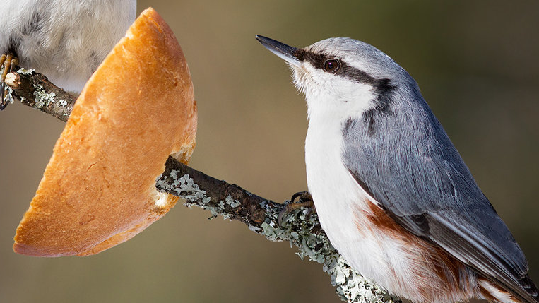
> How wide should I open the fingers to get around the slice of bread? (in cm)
I'd estimate 3.3 cm.
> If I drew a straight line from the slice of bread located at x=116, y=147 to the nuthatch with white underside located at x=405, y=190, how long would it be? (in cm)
Straight line: 8.9 cm.
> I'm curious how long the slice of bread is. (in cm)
About 6.3 cm, I think.
